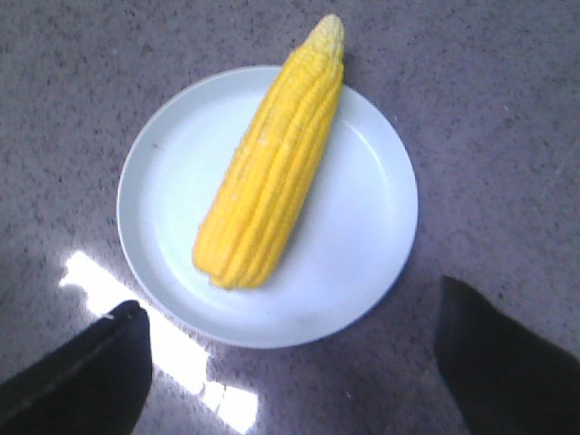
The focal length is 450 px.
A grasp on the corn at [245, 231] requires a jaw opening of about 4.6 cm.
